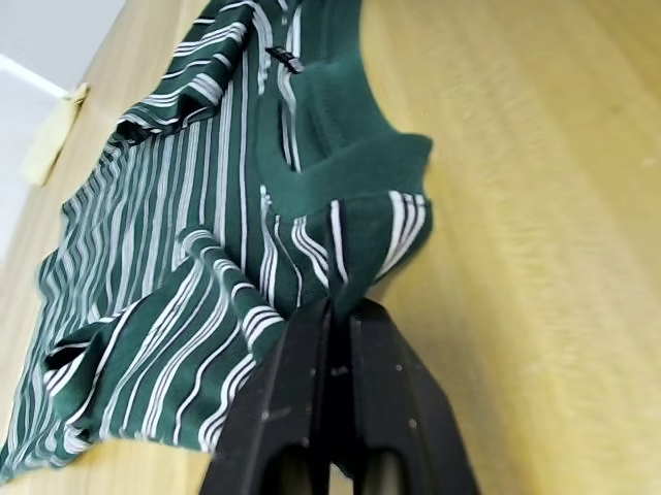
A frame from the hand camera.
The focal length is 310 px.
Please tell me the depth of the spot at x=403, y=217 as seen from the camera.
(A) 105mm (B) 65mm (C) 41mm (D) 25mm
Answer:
A
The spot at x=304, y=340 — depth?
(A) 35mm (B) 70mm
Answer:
B
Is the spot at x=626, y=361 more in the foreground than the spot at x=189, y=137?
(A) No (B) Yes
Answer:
B
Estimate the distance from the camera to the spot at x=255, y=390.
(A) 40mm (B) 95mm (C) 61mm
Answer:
C
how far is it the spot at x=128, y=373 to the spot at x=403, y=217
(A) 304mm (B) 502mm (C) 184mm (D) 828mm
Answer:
C
